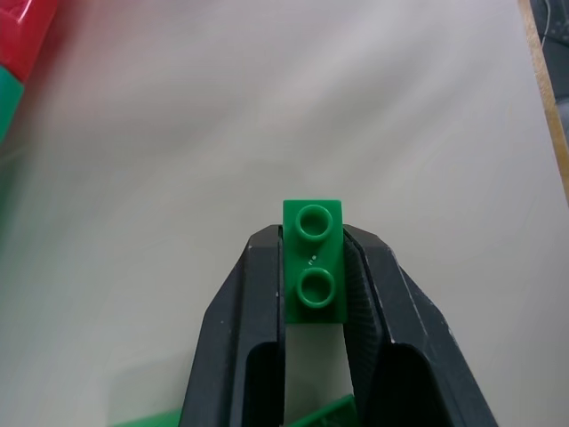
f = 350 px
### Check: the surface at (384,153) nearer than 200 mm to camera? Yes or no?
yes

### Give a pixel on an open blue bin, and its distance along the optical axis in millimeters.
open blue bin not visible

### Tell me the distance between the camera and the surface at (312,112). Report lengths in millimeters.
122 mm

### Locate a small green studded plastic brick and estimate the distance from the camera (millimeters).
(312,259), 88 mm

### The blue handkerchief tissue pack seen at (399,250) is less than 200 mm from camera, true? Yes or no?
blue handkerchief tissue pack not visible

